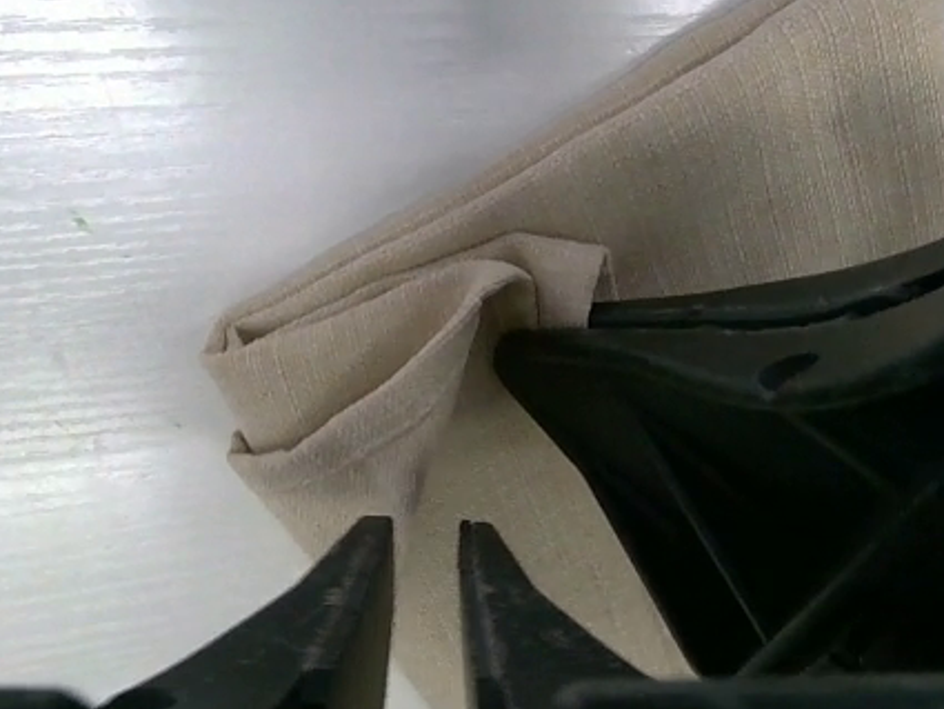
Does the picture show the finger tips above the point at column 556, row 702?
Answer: Yes.
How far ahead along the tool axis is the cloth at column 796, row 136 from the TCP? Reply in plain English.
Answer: The cloth: 77 mm.
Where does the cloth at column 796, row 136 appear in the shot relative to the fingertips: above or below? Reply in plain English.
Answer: The cloth at column 796, row 136 appears above the fingertips in the shot.
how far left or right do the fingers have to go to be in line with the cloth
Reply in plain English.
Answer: Around 75 mm right.
